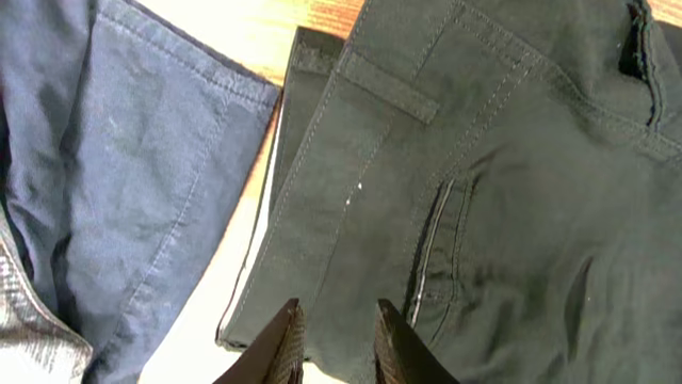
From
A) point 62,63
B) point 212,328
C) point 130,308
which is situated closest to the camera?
point 62,63

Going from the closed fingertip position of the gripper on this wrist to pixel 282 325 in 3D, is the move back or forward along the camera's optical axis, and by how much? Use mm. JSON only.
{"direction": "back", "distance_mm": 20}

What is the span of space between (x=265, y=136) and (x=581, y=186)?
0.195 metres

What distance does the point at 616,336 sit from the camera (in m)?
0.243

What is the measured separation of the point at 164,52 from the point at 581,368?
0.325 meters

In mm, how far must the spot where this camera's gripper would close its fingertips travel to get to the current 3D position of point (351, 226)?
82

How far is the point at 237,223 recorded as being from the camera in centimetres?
20.2

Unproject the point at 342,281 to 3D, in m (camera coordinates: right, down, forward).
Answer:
(0.000, 0.046, 0.179)

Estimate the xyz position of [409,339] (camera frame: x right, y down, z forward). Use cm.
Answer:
(1.4, 3.0, 7.0)

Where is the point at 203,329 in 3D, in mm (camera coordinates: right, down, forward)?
(-87, 85, 214)

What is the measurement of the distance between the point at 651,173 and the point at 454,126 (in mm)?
151

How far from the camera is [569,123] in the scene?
0.645 ft

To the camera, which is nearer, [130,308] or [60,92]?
[60,92]

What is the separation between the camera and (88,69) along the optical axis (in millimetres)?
165

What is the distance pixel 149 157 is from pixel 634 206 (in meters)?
0.302

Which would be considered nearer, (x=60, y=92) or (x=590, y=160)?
(x=60, y=92)

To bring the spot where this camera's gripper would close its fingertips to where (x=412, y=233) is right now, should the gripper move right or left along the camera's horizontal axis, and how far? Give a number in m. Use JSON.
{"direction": "right", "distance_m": 0.040}

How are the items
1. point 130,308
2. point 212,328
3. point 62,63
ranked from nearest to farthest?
point 62,63, point 130,308, point 212,328

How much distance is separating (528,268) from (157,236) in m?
0.224

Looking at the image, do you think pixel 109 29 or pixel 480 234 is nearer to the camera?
pixel 109 29

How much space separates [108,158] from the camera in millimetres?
176

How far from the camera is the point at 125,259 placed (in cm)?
18.8

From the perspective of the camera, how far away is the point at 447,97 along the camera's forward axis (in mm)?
175

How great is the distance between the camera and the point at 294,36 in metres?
0.176

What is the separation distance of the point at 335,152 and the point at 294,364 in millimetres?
104

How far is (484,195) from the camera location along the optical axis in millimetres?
202

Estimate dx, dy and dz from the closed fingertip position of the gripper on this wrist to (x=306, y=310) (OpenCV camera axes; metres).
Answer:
(-0.017, 0.027, 0.082)
